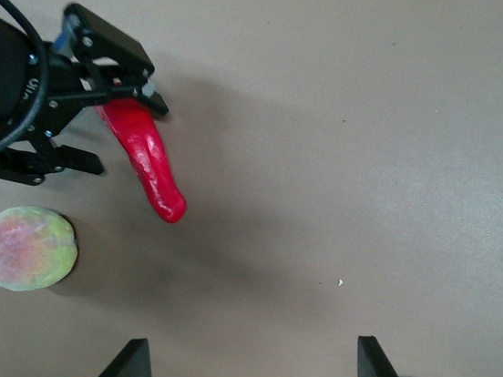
Operator: need to line up on the peach-like fruit at [27, 249], how much each way
1: 0.200 m right, then 0.017 m up
2: 0.200 m left, then 0.017 m up
Robot: 2
Operator: Would you say the pepper at [150, 162] is left or right of the gripper?
1: left
2: right
Robot: 1
Operator: What's the end-effector-frame vertical offset between the gripper's line and the pepper at [150, 162]?
1: 0.090 m up
2: 0.090 m down
Robot: 1
Operator: In the direction the gripper is pointing, how far off is the peach-like fruit at [27, 249]?
1: 0.137 m
2: 0.096 m
Robot: 1
Operator: Please estimate how far the pepper at [150, 162] lies ahead of the gripper tips along its pointing axis.
1: 0.018 m
2: 0.153 m
3: 0.075 m
4: 0.037 m
Robot: 2
